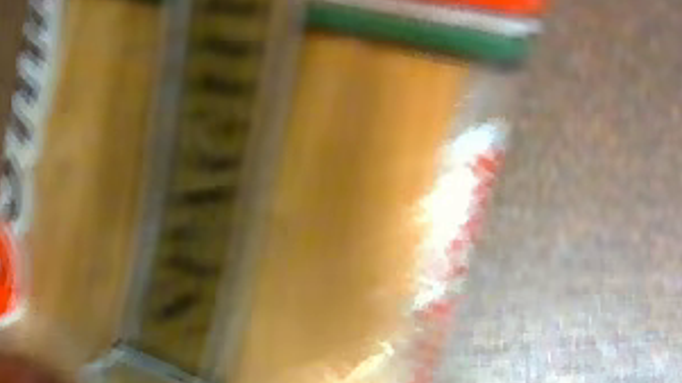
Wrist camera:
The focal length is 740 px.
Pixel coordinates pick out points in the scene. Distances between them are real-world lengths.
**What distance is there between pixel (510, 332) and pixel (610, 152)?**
Around 4.4 cm.

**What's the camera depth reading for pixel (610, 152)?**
Estimated at 16.8 cm.

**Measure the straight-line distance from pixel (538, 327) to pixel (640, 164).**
My estimate is 4.1 cm.

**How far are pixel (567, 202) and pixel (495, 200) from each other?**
Looks like 1.6 cm.

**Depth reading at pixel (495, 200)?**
Close to 16.4 cm.

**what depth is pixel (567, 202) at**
About 16.8 cm.

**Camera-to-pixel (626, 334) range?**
That's 17.8 cm.

